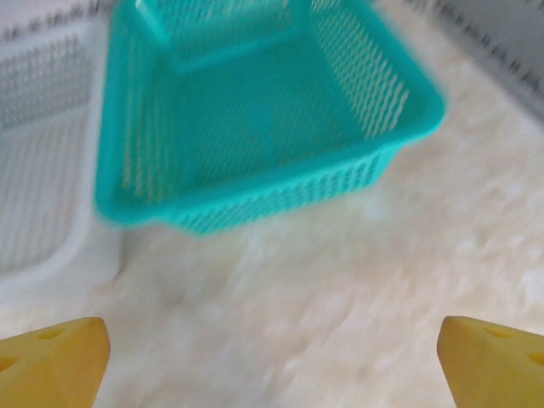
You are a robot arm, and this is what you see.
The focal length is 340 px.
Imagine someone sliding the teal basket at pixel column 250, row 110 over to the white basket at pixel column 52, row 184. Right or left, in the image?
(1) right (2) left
2

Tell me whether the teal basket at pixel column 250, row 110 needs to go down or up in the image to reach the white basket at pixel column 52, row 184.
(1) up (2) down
2

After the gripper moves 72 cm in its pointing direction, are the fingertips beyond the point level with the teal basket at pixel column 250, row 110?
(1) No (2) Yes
2

